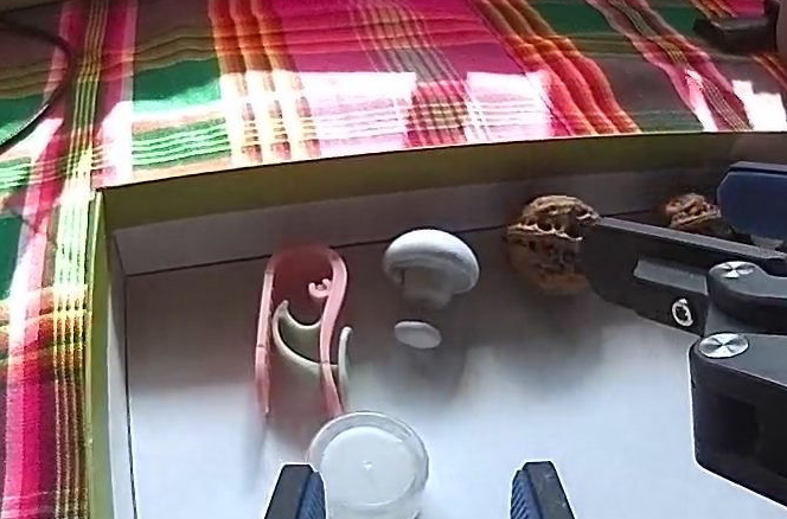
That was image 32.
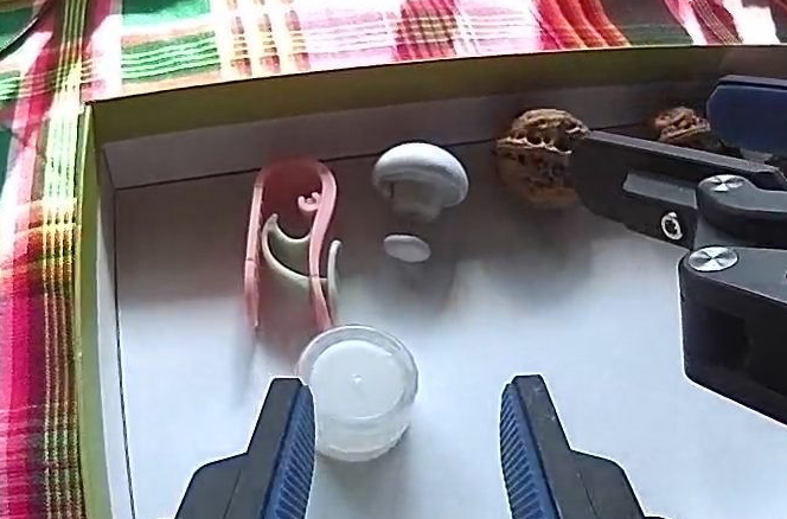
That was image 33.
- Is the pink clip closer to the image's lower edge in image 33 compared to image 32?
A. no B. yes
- A
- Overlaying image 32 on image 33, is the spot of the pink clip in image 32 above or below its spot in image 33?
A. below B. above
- A
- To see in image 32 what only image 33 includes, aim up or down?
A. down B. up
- A
